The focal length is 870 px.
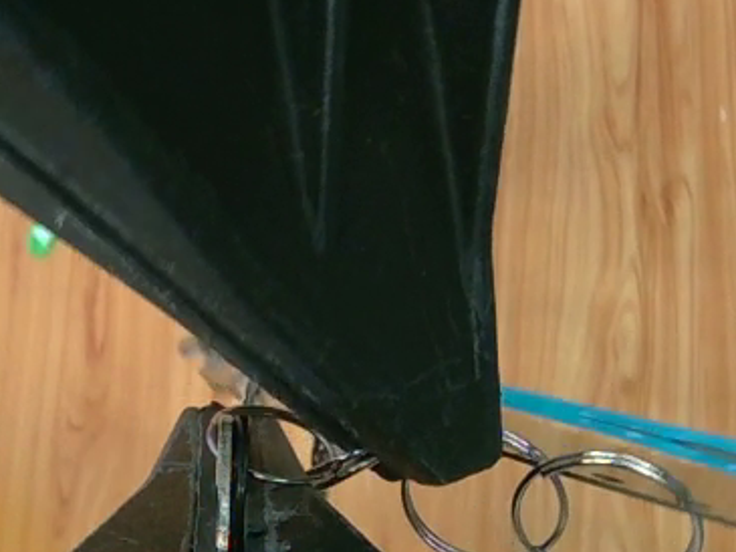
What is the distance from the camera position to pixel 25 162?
3.05 inches

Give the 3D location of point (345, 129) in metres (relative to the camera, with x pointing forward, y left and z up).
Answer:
(0.088, 0.003, 0.014)

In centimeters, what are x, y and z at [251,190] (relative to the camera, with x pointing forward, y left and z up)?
(8.0, 1.1, 0.8)

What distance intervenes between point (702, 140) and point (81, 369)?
332 millimetres

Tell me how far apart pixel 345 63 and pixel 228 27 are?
1.5cm

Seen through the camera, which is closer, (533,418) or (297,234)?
(297,234)

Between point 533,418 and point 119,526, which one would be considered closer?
point 119,526

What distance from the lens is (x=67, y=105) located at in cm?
6.6

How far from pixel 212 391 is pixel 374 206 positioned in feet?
1.15

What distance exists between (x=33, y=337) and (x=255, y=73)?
1.547ft

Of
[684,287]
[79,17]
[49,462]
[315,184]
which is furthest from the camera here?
[49,462]

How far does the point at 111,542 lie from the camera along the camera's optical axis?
8.6cm

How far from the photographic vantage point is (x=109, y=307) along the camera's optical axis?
47.9cm

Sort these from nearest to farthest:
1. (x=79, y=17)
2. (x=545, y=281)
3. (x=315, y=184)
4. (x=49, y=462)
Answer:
(x=79, y=17)
(x=315, y=184)
(x=545, y=281)
(x=49, y=462)

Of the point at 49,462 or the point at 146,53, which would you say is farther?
the point at 49,462

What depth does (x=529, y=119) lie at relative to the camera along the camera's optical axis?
0.38 meters

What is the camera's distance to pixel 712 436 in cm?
31.4

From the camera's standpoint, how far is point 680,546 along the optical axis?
0.31m

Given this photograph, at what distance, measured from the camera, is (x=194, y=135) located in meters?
0.07

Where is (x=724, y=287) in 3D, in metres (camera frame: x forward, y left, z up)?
(0.326, -0.123, -0.004)

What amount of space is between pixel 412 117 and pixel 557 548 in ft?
0.89

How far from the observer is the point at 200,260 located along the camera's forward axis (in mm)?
80

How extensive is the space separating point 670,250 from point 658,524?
99 millimetres
